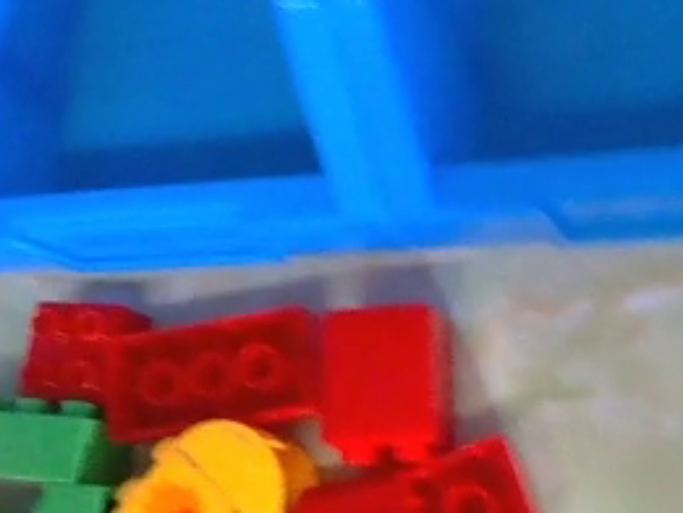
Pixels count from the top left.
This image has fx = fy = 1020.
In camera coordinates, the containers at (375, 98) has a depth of 10 inches.
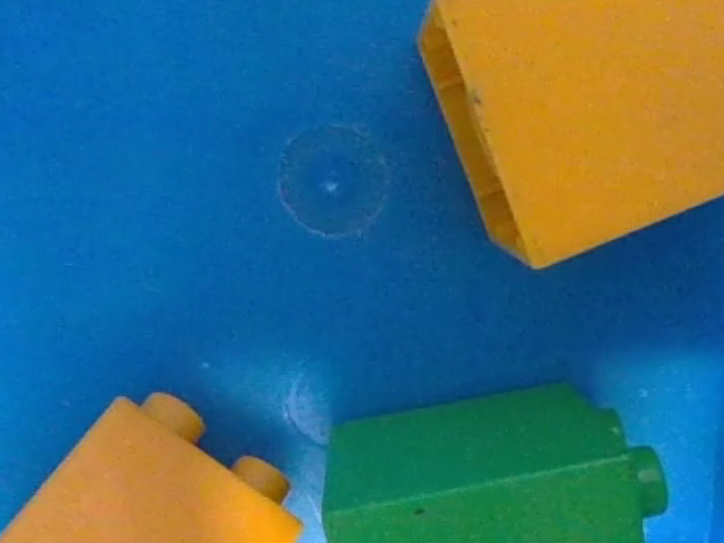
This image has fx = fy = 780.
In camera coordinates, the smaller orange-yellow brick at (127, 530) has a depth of 4 inches.
